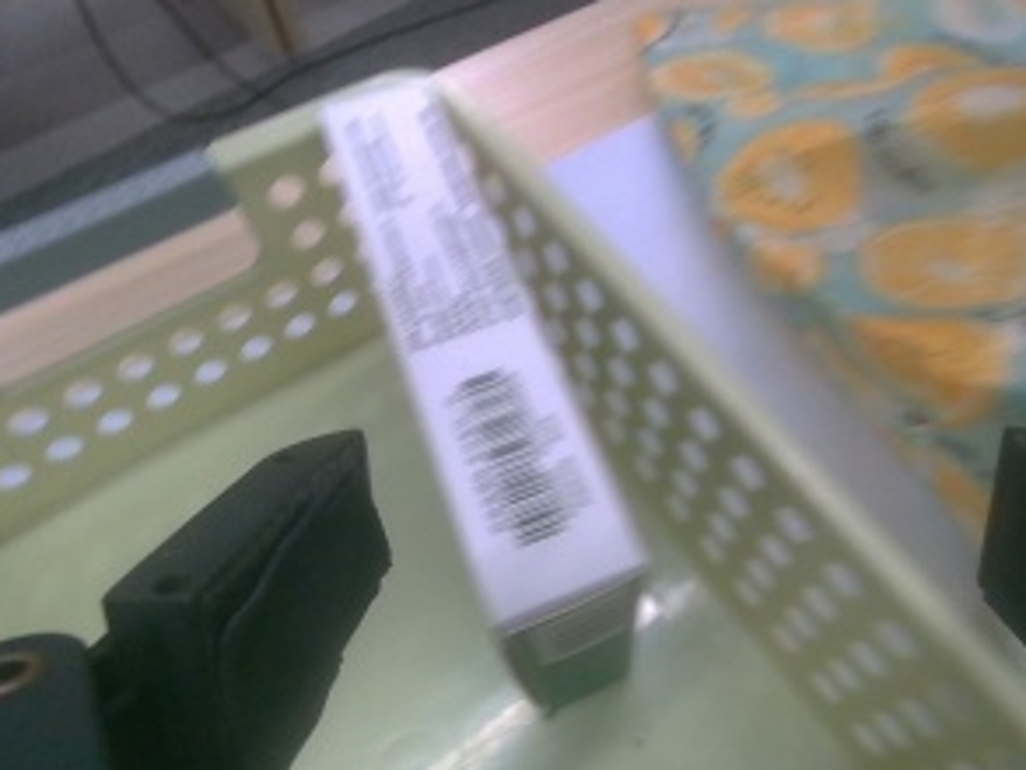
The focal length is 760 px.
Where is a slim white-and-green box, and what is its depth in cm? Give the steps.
Pixel: (502, 435)
Edge pixels: (421, 415), (555, 363)
Span in pixels = sqrt((555 - 421)^2 + (415 - 363)^2) = 144 px
True span ≈ 2.7 cm
Depth = focal length * true span / span in pixels = 760 * 2.7 / 144 = 14.2 cm
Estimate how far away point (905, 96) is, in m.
0.32
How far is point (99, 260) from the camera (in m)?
0.19
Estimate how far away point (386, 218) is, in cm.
16.8
